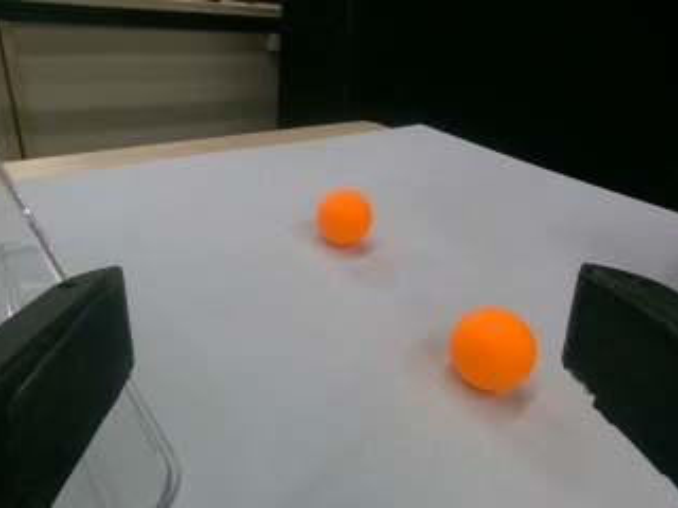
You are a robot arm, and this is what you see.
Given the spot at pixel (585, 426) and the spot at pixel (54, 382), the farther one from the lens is the spot at pixel (585, 426).
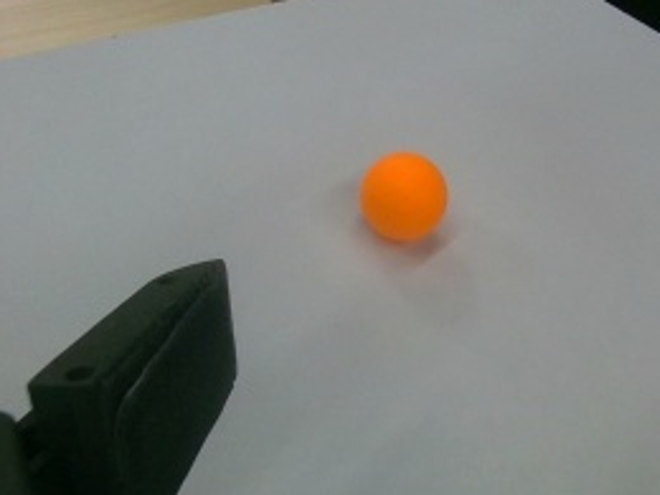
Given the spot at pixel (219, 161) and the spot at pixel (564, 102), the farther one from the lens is the spot at pixel (564, 102).
